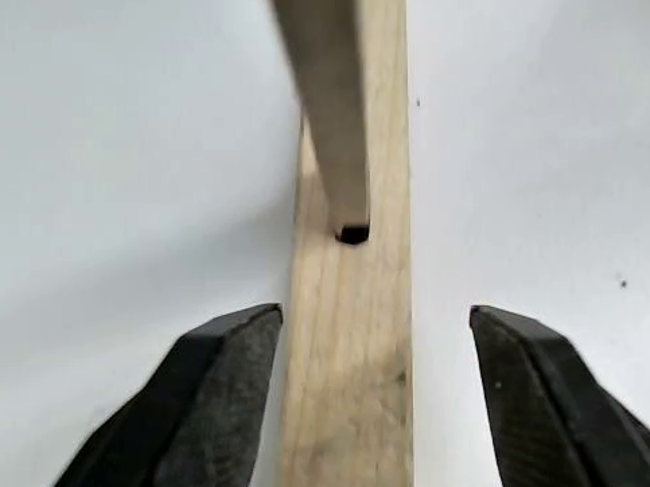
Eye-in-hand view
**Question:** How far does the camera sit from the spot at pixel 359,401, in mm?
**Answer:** 100

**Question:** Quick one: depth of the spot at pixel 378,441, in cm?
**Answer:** 9.5

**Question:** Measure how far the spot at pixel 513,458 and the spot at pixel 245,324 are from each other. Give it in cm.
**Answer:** 5.6

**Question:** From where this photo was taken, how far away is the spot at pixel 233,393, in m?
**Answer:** 0.073

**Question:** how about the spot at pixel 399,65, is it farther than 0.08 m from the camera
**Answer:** yep

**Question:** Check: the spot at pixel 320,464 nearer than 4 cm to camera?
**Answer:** nope

